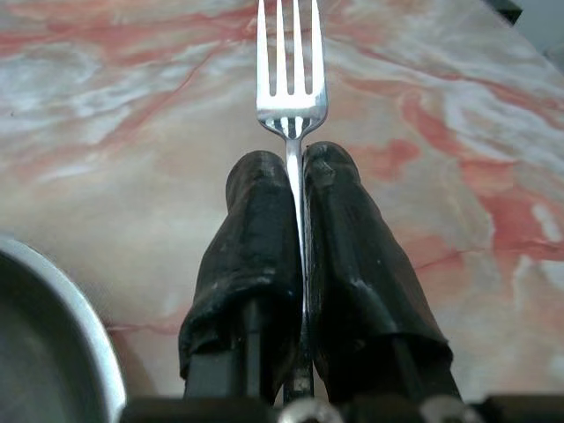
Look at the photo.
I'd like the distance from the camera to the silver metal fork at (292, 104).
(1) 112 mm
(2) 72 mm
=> (1)
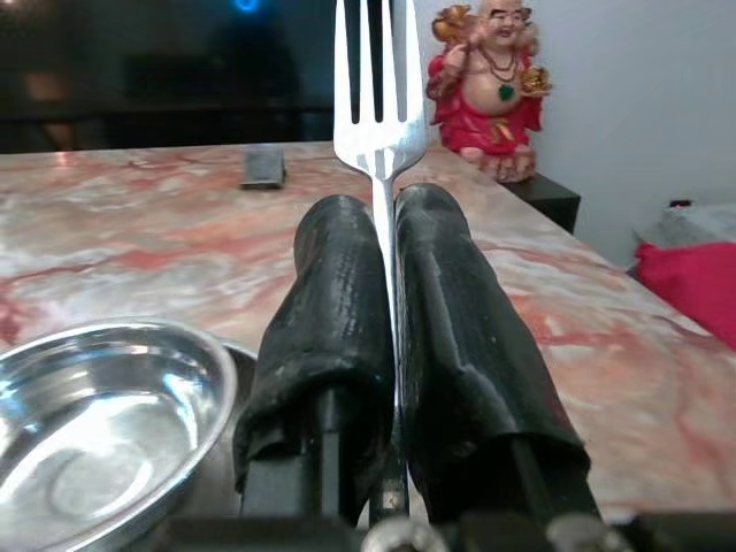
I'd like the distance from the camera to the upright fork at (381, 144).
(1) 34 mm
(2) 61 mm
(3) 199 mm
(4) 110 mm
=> (4)
